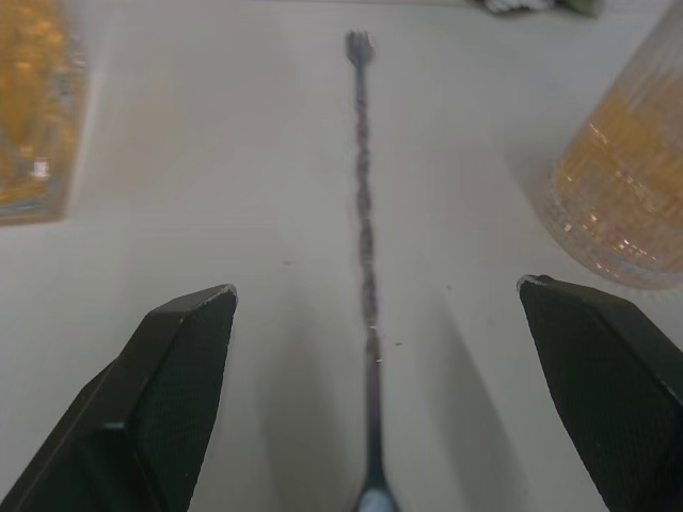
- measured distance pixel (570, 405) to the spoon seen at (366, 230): 3.5 inches
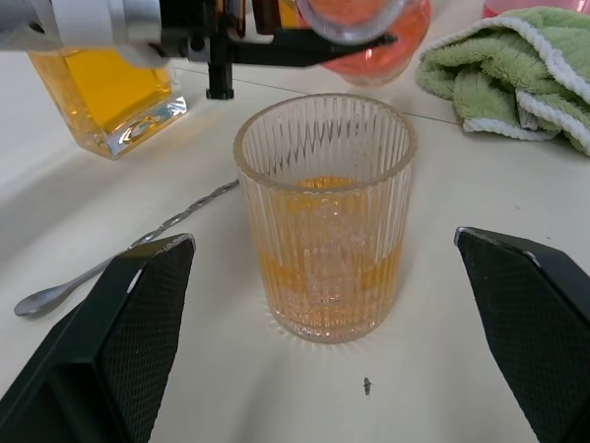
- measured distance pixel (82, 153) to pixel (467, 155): 12.3 inches
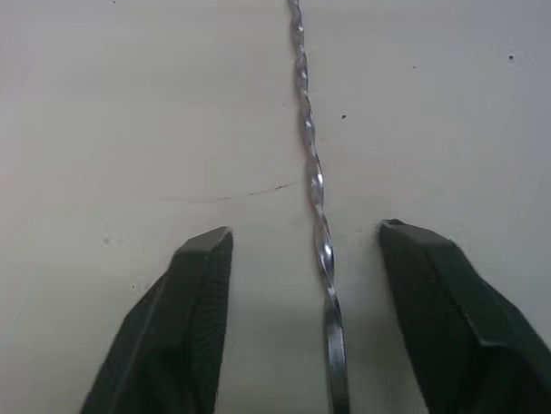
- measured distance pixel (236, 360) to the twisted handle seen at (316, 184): 2.1 inches
